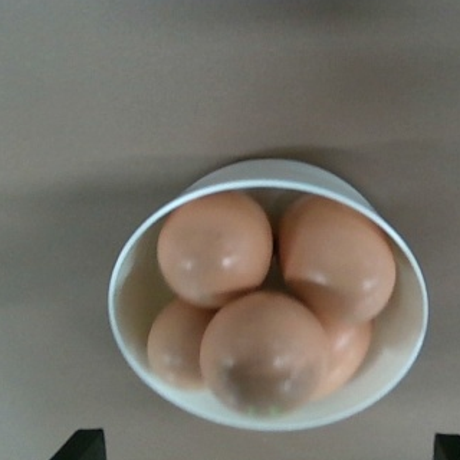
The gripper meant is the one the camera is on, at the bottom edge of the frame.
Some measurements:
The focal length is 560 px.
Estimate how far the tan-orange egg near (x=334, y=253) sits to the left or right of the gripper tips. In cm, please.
right 1.9 cm
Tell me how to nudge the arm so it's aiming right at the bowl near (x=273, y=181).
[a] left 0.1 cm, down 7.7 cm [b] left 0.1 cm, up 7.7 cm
b
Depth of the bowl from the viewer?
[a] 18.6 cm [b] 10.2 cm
a
